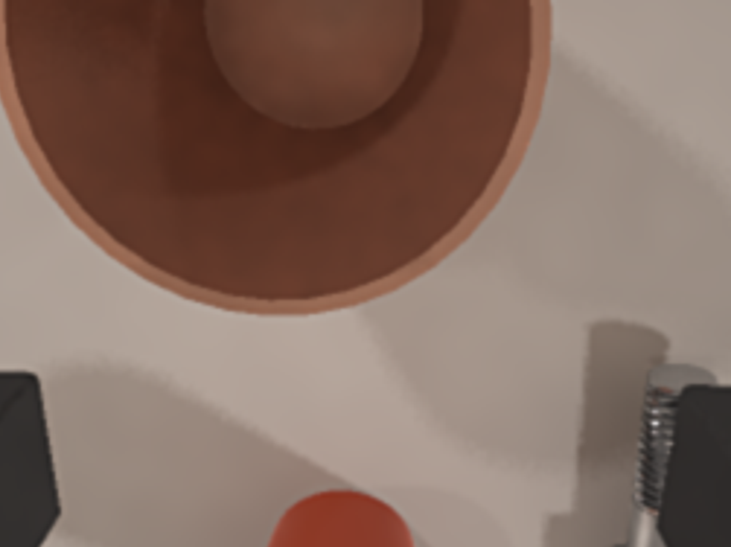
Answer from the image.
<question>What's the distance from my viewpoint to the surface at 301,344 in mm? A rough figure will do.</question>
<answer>256mm</answer>
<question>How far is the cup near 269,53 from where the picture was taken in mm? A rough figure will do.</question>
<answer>224mm</answer>
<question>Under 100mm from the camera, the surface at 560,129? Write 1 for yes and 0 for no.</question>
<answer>0</answer>
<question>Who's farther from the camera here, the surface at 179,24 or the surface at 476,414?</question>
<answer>The surface at 476,414</answer>
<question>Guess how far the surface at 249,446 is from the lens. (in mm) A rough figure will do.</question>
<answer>268mm</answer>
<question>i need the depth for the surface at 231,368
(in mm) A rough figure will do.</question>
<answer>259mm</answer>
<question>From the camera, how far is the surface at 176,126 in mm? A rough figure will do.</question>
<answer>189mm</answer>
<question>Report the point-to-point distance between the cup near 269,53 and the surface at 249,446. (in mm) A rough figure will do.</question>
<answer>121mm</answer>
